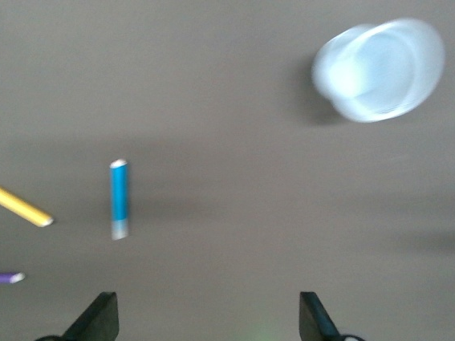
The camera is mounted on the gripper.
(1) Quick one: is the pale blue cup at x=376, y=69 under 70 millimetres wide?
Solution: No
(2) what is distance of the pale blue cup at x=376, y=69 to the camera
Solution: 37 centimetres
